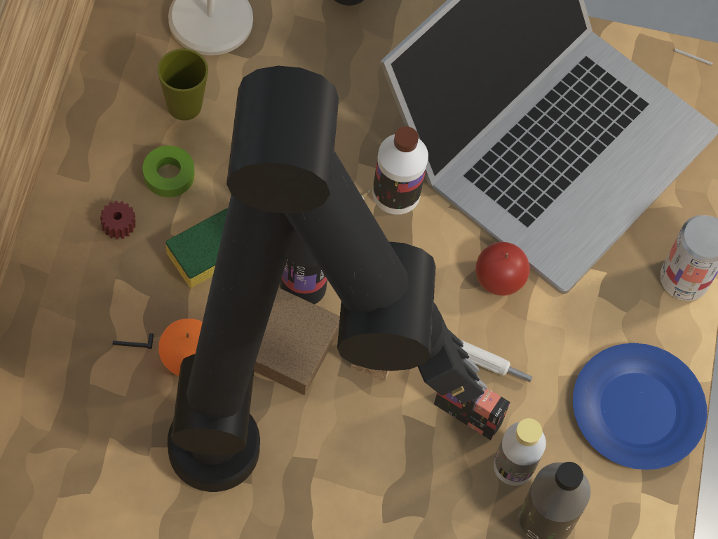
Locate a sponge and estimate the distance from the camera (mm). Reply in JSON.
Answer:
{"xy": [197, 249], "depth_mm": 2188}

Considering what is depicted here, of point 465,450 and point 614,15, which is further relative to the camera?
point 614,15

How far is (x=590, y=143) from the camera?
7.612 ft

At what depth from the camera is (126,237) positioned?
222.6cm

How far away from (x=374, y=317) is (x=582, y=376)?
0.688m

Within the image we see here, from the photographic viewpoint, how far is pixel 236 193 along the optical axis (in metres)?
1.424

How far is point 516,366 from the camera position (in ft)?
7.160

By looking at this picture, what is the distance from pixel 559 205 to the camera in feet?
7.468

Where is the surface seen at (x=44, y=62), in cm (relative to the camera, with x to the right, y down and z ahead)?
(-39.4, -25.9, 216.3)

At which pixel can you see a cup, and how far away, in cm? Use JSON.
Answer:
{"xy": [183, 82], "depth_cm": 230.7}

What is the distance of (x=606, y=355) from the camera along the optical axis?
218.3cm

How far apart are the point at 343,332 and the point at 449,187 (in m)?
0.752

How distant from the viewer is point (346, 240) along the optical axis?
58.23 inches

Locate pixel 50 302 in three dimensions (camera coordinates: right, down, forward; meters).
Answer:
(-0.389, 0.041, 2.178)

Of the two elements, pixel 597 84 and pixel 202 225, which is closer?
pixel 202 225

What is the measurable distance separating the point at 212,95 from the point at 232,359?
64.9 centimetres

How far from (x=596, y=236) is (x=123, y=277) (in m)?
0.616

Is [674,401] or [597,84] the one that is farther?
[597,84]

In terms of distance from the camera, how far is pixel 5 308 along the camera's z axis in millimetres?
2170
